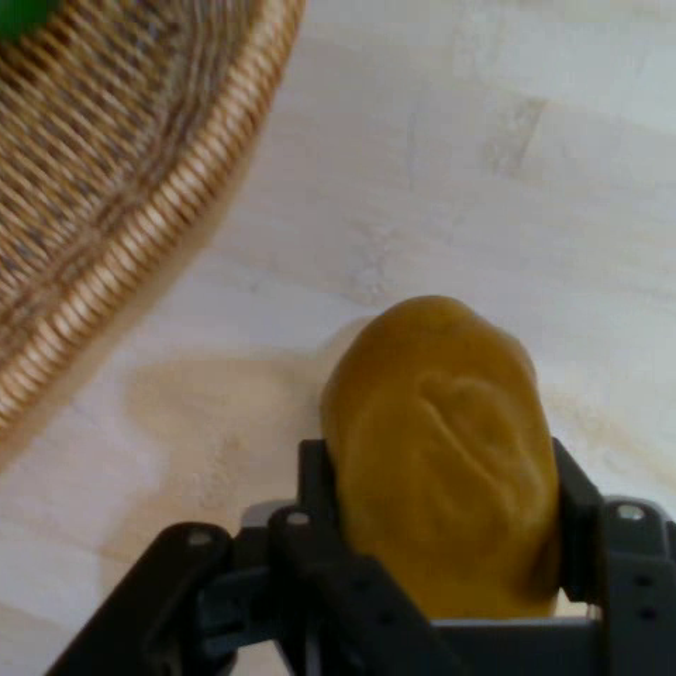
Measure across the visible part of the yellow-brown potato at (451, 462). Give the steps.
Actual size ≈ 4.1 cm
Edge pixels: (336, 489), (550, 440)
Apparent size = sqrt((550 - 336)^2 + (489 - 440)^2) = 220 px
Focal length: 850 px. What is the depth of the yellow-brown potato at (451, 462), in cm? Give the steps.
Depth = focal length * actual size / apparent size = 850 * 4.1 / 220 = 15.8 cm
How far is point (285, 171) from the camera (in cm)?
25.8
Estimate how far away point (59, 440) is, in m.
0.263
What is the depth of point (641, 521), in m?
0.133
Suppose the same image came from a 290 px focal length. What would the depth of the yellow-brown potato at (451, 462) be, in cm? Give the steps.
Depth = focal length * actual size / apparent size = 290 * 4.1 / 220 = 5.4 cm
